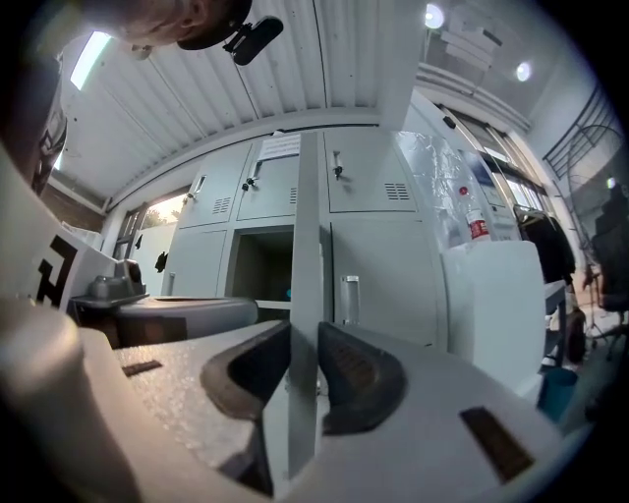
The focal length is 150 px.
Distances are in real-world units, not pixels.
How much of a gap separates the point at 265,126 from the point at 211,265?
58.60 inches

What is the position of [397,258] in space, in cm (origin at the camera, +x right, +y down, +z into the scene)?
(21.8, 2.1, 32.7)

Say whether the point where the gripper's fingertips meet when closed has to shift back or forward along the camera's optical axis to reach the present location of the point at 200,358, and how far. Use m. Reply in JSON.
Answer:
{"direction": "back", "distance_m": 0.063}

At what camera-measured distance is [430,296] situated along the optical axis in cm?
28.5

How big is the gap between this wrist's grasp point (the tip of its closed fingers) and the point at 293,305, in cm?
1.2

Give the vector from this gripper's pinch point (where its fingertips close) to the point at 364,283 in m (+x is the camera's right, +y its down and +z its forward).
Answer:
(0.136, 0.023, 0.216)

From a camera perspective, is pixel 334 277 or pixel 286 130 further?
pixel 286 130

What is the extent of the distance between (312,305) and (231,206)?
47.8 cm

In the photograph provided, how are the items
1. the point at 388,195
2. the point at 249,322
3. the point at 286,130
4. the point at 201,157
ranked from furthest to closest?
the point at 201,157, the point at 286,130, the point at 388,195, the point at 249,322

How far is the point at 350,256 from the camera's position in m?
0.347

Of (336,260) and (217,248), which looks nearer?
(336,260)

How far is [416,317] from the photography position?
27.6 centimetres

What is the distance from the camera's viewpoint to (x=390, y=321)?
28.5cm

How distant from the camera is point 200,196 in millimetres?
511

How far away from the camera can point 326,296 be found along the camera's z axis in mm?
331

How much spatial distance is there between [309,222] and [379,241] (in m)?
0.289

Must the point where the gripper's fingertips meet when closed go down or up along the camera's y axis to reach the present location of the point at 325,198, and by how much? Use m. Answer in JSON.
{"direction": "up", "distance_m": 0.200}

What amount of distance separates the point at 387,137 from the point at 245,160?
58.9cm

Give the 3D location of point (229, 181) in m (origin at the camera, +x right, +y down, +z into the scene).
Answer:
(-0.301, -0.267, 0.506)

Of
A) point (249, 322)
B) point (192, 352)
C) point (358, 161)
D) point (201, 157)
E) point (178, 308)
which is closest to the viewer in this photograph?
point (192, 352)

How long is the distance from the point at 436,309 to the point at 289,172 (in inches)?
22.87

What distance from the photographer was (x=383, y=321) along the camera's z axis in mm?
287

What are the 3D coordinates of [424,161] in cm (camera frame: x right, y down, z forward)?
(44.6, -33.9, 43.2)

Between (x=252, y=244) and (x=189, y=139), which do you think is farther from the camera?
(x=189, y=139)

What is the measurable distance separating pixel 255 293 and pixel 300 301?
472 millimetres

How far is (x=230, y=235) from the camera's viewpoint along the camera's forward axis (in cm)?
42.4

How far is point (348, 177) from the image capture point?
42.6cm
